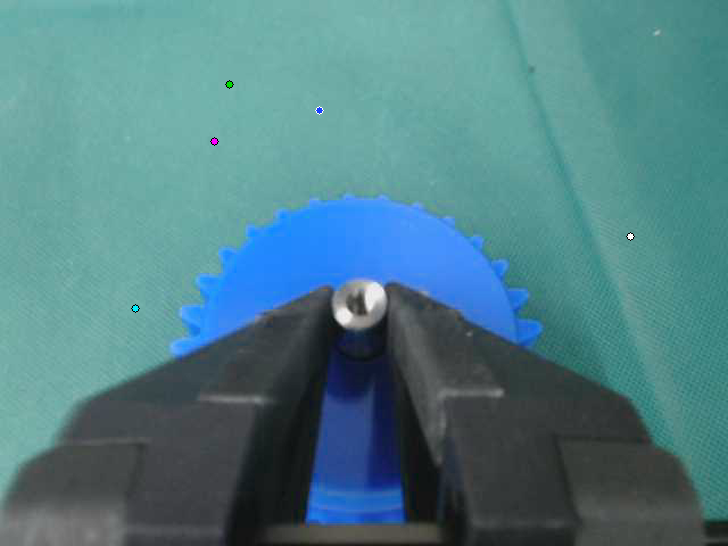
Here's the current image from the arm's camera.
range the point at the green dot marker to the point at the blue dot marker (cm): 3.1
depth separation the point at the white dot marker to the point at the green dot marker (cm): 3.1
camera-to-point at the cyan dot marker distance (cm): 19.5
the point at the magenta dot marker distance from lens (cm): 22.0
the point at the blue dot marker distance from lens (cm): 22.4
